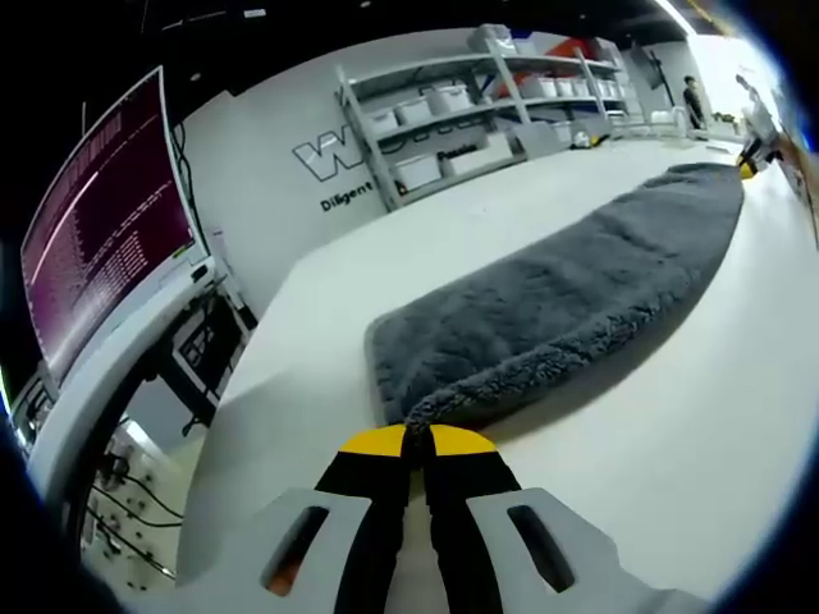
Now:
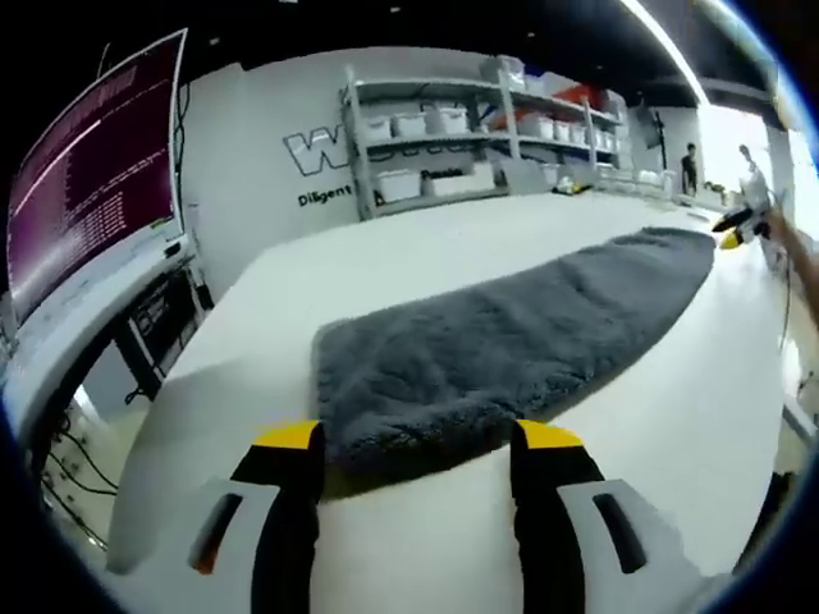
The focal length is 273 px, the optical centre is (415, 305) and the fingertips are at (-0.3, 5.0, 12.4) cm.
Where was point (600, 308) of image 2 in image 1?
[650, 252]
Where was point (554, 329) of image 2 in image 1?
[610, 281]
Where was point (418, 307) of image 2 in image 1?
[464, 284]
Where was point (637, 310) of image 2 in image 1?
[686, 248]
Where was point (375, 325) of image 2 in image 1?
[425, 310]
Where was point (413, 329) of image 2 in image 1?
[466, 305]
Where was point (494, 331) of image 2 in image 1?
[551, 294]
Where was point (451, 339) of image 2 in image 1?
[508, 310]
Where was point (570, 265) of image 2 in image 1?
[607, 216]
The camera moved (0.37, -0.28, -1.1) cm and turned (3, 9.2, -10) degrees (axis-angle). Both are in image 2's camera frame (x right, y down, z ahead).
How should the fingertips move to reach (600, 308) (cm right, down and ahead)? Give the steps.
In image 1: (650, 252)
Lens distortion: too large to triangulate
Estimated depth ≈ 19.7 cm
Right of the camera ≈ 16.1 cm
Down from the camera ≈ 0.3 cm
From the fingertips = (right, down, depth) − fingertips = (16.1, 0.3, 19.7) − (-0.3, 5.0, 12.4) = (16.4, -4.7, 7.3) cm
If I closed now, would that point be between the fingertips? no
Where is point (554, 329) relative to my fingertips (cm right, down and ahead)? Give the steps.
In image 1: (610, 281)
Lens distortion: too large to triangulate
Estimated depth ≈ 18.3 cm
Right of the camera ≈ 10.4 cm
Down from the camera ≈ 1.8 cm
From the fingertips = (right, down, depth) − fingertips = (10.4, 1.8, 18.3) − (-0.3, 5.0, 12.4) = (10.7, -3.2, 5.9) cm
If I closed now, would that point be between the fingertips? no
